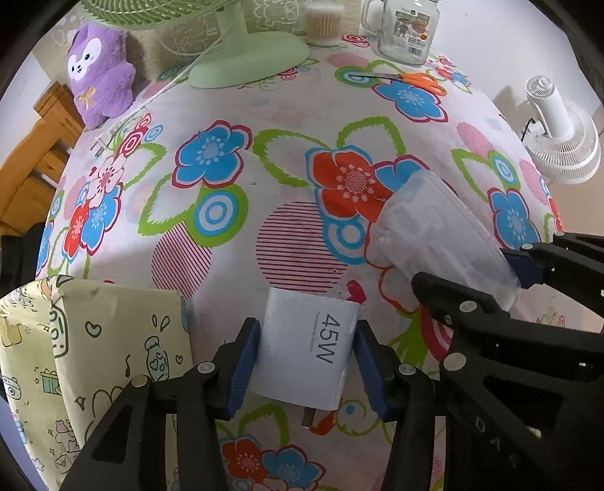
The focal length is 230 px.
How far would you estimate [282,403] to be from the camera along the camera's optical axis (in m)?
0.12

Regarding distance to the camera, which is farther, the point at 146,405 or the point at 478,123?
the point at 478,123

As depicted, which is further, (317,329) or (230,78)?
(230,78)

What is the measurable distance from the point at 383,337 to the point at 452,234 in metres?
0.07

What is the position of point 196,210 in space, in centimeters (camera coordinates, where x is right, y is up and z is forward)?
(-8.1, 4.0, 15.9)

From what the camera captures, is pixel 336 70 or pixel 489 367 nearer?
pixel 489 367

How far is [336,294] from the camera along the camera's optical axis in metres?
0.14

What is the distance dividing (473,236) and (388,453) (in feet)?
0.46

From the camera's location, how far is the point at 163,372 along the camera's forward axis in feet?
0.29

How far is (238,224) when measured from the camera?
153mm

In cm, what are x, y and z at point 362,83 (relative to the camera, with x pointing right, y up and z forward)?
(6.5, 20.3, 19.7)

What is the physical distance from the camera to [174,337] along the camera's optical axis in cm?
10.7

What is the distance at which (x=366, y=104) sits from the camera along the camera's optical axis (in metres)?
0.18

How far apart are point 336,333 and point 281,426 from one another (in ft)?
0.25

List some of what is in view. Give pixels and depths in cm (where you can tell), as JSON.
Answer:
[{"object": "flowered tablecloth", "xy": [234, 113], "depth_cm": 18.8}, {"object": "swab tub", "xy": [323, 22]}, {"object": "white fan", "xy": [558, 128]}, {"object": "glass jar", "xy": [408, 30]}, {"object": "case", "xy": [426, 223], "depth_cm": 10.4}, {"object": "purple plush toy", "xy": [98, 76]}]

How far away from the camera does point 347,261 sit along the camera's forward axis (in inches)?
5.64

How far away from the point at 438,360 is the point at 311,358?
0.09 m

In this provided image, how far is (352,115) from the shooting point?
0.18 meters
